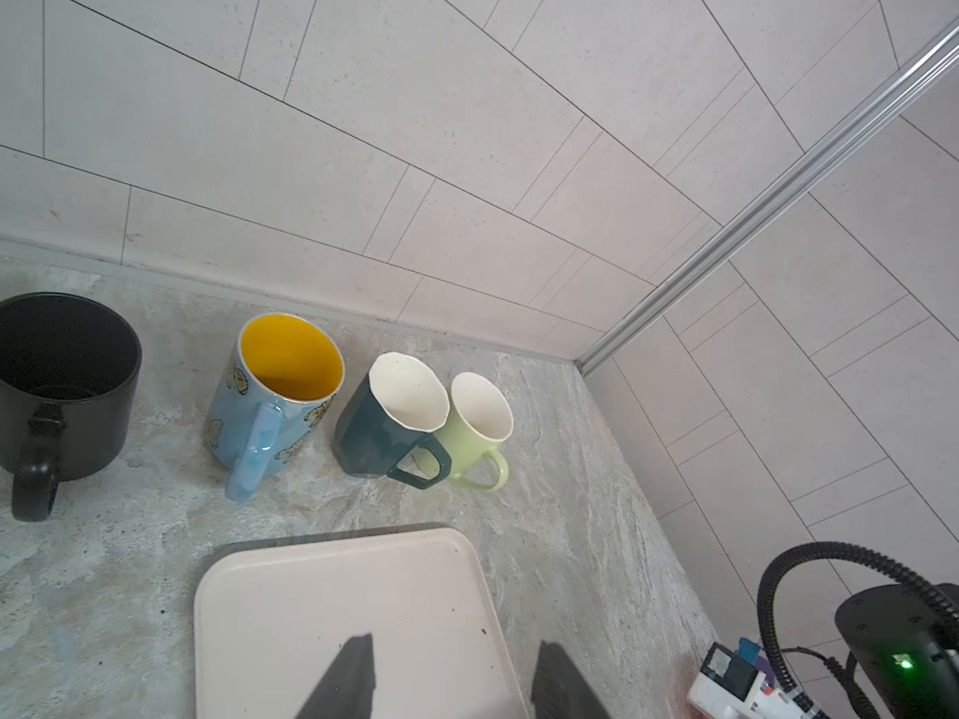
If the black mug @ <54, 349> were stacked directly on top of the handle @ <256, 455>, which way would the black mug @ <54, 349> have to shift sideways in the image: left or right?
(A) left (B) right
(B) right
If x-coordinates increased from the right edge toward the left edge, would the black mug @ <54, 349> have a higher x-coordinate than the blue mug @ <283, 377>?
(A) yes (B) no
(A) yes
